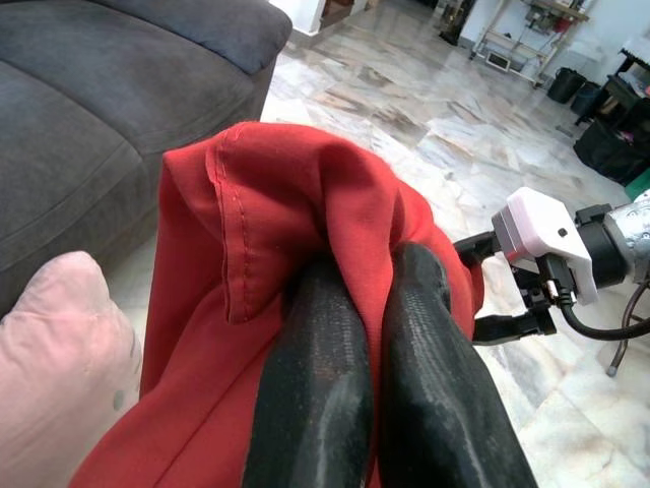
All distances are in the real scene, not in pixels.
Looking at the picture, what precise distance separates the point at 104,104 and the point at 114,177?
0.163 metres

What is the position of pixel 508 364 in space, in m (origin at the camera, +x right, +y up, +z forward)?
(0.544, -0.370, 1.220)

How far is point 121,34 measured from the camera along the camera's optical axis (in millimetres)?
940

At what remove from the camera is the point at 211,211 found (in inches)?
3.06

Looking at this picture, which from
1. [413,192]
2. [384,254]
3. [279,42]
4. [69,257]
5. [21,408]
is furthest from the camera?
[279,42]

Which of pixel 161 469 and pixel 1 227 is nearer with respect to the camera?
pixel 161 469

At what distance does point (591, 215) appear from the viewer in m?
0.259

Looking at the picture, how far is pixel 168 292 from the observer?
0.118 meters

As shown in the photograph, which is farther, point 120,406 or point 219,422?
point 120,406

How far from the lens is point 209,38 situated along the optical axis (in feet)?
3.568

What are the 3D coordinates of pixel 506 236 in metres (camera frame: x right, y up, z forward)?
(0.114, 0.003, 0.260)

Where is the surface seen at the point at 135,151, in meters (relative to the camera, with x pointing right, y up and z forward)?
(-0.365, 0.170, 0.780)

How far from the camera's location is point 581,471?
1030 mm

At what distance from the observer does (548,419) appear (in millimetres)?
1119

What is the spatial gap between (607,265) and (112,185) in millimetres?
741

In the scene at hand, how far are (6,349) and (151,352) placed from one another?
56.0cm

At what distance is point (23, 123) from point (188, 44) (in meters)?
0.535

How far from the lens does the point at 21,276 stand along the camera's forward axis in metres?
0.587

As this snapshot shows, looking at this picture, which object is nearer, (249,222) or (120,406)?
(249,222)

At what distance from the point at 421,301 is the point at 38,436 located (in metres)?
0.684

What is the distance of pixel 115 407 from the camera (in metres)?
0.699

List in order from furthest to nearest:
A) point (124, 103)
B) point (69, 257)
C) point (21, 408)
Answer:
1. point (124, 103)
2. point (69, 257)
3. point (21, 408)

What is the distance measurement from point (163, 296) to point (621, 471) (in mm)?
1390
